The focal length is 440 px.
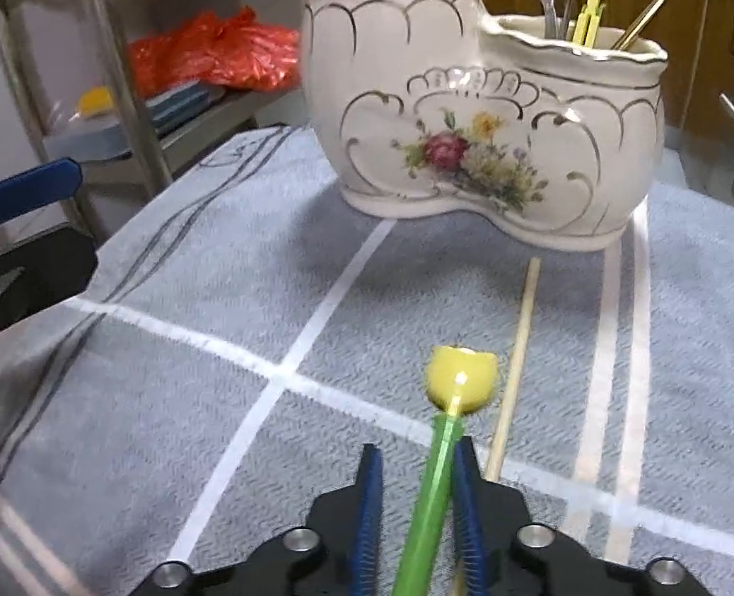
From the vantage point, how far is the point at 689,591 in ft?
0.150

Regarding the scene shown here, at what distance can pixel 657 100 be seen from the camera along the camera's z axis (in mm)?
135

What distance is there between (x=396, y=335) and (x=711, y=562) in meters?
0.140

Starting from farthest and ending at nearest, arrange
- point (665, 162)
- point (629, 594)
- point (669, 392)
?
1. point (665, 162)
2. point (669, 392)
3. point (629, 594)

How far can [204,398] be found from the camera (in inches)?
6.19

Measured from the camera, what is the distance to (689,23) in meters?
0.917

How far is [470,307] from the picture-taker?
170mm

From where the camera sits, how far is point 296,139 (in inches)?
11.78

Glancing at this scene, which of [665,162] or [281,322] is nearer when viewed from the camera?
[281,322]

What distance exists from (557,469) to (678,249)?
141 millimetres

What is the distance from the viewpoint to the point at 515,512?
8.1cm

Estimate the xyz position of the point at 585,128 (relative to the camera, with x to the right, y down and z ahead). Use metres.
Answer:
(0.077, -0.065, 0.137)

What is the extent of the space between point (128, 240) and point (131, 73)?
0.294m

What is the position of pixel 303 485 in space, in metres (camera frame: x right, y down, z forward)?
(-0.021, 0.058, 0.127)

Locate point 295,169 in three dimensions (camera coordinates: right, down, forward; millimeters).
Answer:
(-47, -84, 272)

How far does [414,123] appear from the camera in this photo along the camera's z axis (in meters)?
0.172

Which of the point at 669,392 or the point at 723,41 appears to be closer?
the point at 669,392

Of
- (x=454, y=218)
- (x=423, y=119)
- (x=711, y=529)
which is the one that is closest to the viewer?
(x=711, y=529)

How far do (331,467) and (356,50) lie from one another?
15.5 cm

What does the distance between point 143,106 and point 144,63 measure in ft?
0.607

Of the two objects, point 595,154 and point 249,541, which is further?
point 595,154

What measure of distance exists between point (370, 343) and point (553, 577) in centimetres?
11.5

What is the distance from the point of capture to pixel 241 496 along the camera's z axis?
0.416ft
